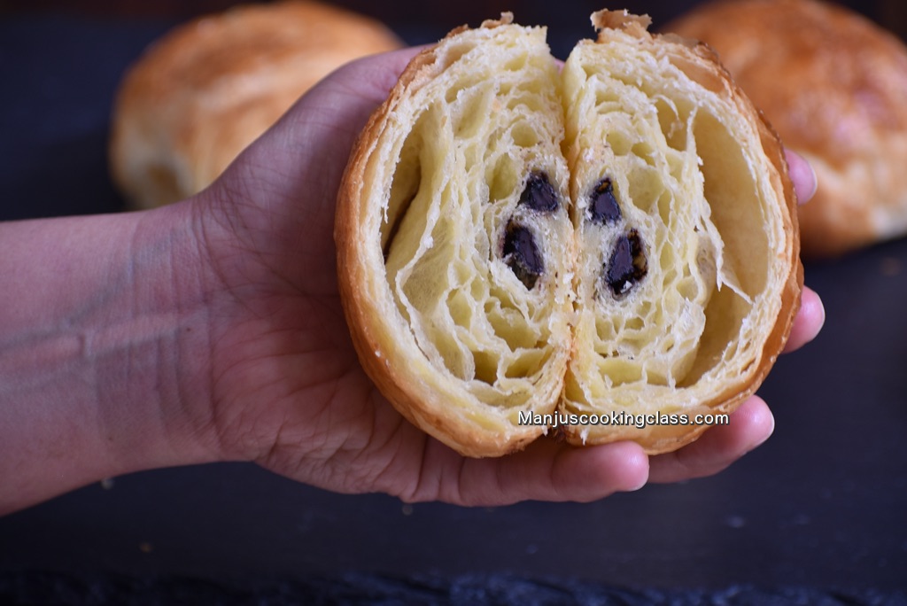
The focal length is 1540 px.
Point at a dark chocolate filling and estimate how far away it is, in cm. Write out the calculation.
Pixel: (523, 254)
Endpoints: (511, 220), (533, 286)
Span in the image = √((533 - 511)² + (286 - 220)²) = 70 px
Real span ≈ 1.5 cm
Depth = focal length · real span / span in the image = 1540 · 1.5 / 70 = 33.0 cm
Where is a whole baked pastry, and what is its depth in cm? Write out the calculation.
Pixel: (567, 239)
Endpoints: (335, 236), (795, 239)
Span in the image = √((795 - 335)² + (239 - 236)²) = 460 px
Real span ≈ 10.0 cm
Depth = focal length · real span / span in the image = 1540 · 10.0 / 460 = 33.5 cm
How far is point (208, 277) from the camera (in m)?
0.384
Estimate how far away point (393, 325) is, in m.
0.320
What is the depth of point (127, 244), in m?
0.386
